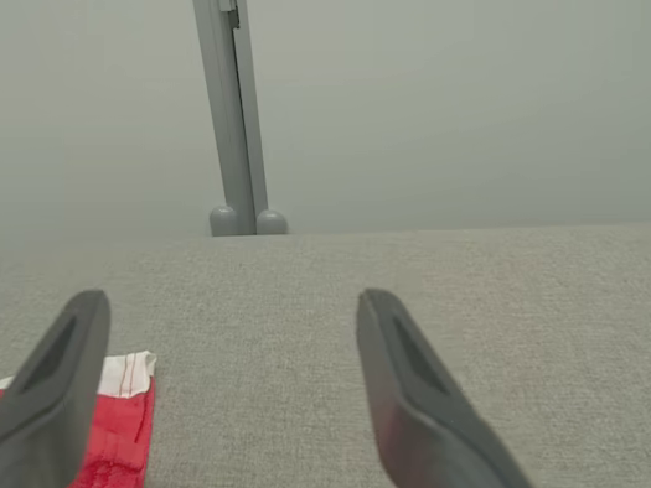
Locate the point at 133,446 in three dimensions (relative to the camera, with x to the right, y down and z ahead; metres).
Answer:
(-0.080, 0.084, 0.244)

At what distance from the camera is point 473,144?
72.5 centimetres

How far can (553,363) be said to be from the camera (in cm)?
34.0

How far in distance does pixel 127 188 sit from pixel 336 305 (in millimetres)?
500

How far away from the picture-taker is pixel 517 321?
1.221 ft

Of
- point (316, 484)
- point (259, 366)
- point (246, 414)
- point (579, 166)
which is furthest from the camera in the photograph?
point (579, 166)

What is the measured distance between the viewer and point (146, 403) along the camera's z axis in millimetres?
308

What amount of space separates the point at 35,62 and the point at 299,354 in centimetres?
57.2

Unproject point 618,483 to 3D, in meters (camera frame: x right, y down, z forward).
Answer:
(0.120, 0.100, 0.276)

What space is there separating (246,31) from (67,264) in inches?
13.73

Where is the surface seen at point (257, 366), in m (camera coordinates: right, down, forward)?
(-0.038, 0.068, 0.338)

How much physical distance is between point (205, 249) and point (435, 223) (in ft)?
1.262

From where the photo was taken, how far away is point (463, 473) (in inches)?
2.99

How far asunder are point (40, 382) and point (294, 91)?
0.653m

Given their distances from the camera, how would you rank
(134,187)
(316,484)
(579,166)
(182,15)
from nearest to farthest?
(316,484), (182,15), (579,166), (134,187)

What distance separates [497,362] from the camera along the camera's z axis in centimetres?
34.1

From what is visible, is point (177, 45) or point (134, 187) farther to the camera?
point (134, 187)

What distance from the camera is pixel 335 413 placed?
0.308 metres

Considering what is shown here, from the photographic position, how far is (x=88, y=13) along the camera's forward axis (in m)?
0.676

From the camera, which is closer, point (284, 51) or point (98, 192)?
point (284, 51)

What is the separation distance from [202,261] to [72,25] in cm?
41.3

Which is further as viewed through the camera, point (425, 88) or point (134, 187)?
point (134, 187)

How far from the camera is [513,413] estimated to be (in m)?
0.309
